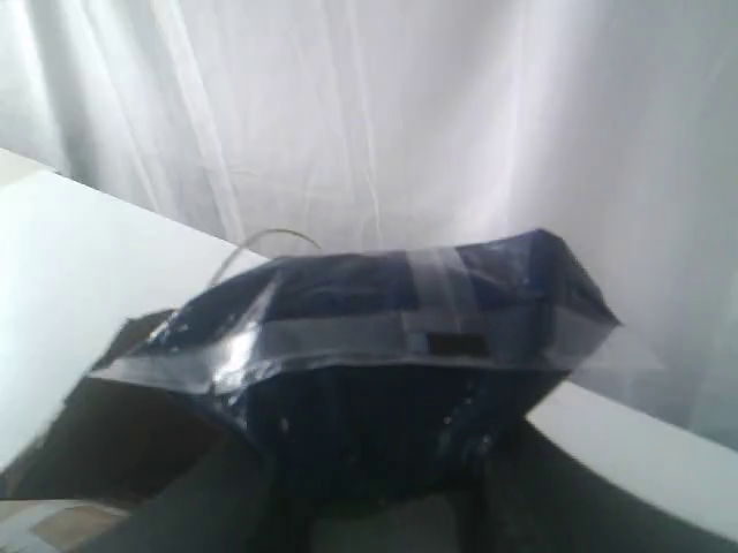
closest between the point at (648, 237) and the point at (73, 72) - The point at (648, 237)
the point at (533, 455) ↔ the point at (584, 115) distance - 57.4 centimetres
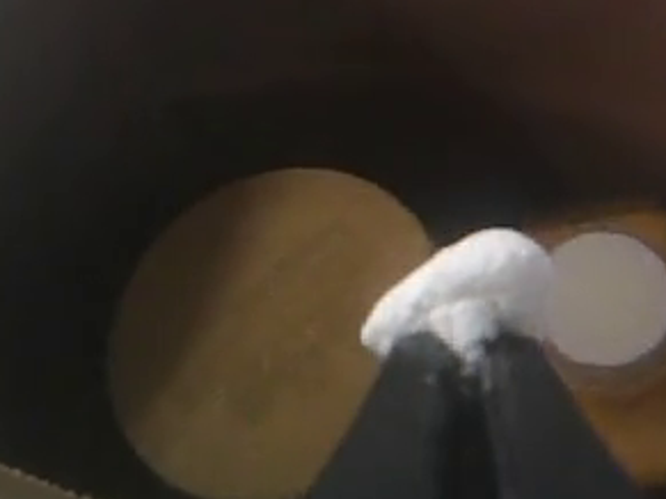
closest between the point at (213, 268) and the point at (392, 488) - The point at (392, 488)
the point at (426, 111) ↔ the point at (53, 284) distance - 12.6 centimetres
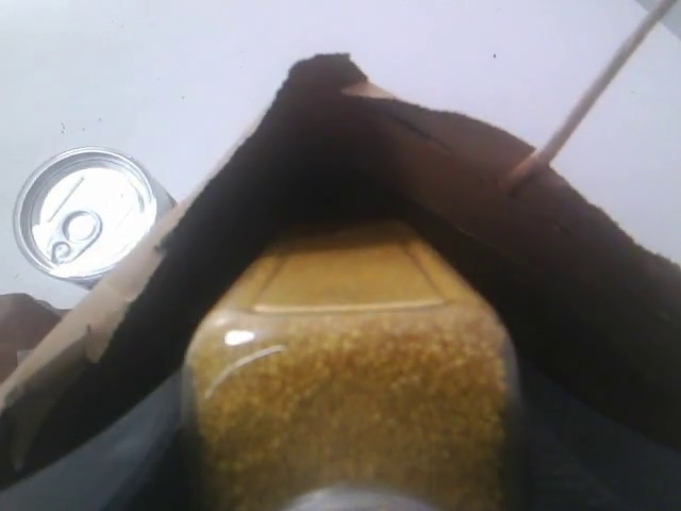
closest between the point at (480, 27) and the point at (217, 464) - The point at (217, 464)
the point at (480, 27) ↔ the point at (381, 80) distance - 9.9 centimetres
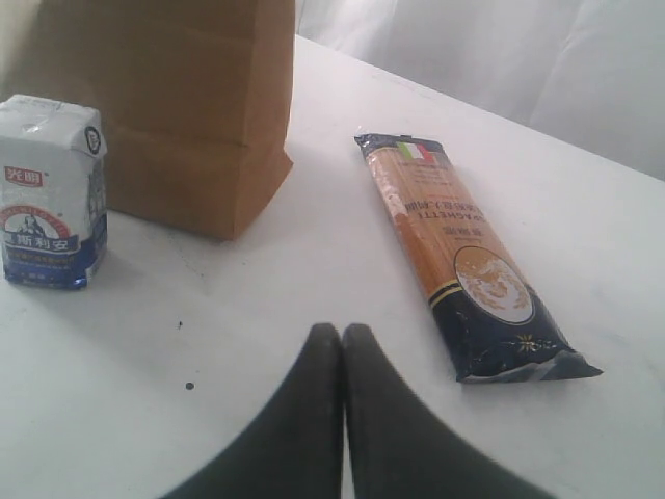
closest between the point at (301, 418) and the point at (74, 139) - The point at (301, 418)
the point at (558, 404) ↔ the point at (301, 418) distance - 30.0 centimetres
